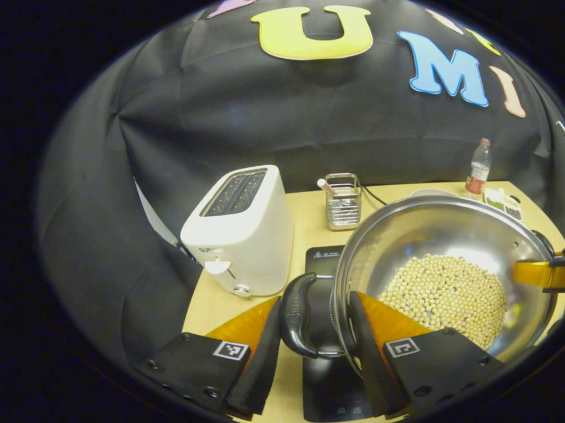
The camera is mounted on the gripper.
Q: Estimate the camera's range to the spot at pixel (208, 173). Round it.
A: 0.57 meters.
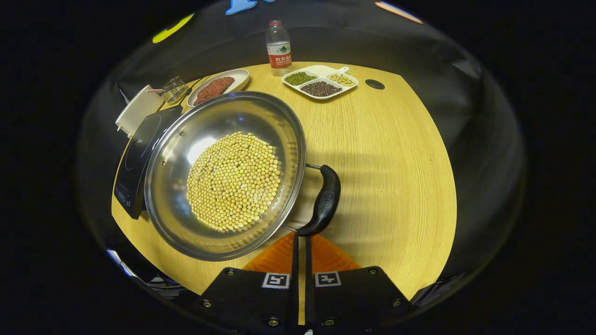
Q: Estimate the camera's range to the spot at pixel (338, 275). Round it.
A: 0.06 meters.
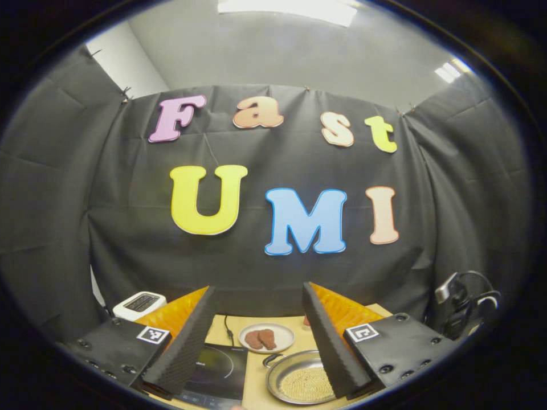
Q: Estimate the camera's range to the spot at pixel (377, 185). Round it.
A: 0.84 meters.
